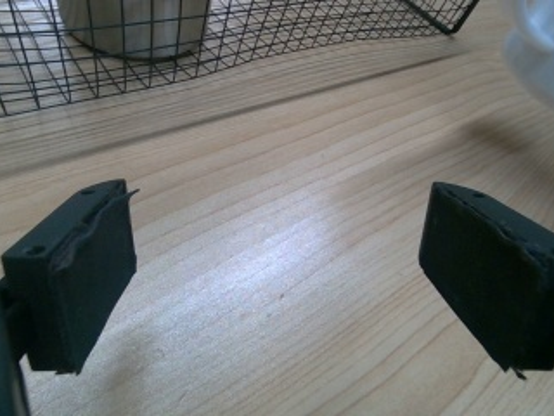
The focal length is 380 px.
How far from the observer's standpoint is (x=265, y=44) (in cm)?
25.3

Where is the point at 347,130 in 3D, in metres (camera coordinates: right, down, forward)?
(0.040, -0.044, 0.220)

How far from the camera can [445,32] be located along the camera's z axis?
0.334m

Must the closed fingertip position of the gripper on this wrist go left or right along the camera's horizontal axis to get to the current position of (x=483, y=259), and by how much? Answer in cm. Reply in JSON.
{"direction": "right", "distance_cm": 4.6}

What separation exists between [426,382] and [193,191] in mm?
120

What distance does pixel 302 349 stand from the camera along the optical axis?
0.138m

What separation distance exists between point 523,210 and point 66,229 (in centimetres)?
23.0

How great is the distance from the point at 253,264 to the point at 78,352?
0.087 meters

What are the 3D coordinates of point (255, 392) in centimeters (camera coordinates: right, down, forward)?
(-0.7, 6.2, 12.5)

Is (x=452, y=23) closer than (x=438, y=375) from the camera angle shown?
No

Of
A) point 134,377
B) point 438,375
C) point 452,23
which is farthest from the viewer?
point 452,23

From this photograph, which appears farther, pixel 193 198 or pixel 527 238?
pixel 193 198

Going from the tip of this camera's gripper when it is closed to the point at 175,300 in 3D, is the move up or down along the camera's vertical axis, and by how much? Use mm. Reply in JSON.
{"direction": "down", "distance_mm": 39}

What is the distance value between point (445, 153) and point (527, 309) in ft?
0.573

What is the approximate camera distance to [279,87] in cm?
22.8

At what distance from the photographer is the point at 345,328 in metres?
0.147

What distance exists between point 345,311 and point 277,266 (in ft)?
0.105

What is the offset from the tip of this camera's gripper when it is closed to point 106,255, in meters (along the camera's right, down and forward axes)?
(-0.037, 0.015, -0.024)

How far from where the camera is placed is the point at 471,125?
25.7cm

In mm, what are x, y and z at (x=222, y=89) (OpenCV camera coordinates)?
(-32, -68, 214)

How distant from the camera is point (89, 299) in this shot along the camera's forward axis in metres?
0.075

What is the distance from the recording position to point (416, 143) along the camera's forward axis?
0.229 metres

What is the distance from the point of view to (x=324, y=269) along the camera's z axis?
16.0 centimetres

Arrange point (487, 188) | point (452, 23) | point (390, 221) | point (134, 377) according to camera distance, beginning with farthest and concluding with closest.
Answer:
point (452, 23)
point (487, 188)
point (390, 221)
point (134, 377)

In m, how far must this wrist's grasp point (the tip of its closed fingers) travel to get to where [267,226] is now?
0.060

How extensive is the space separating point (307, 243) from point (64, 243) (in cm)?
11.1
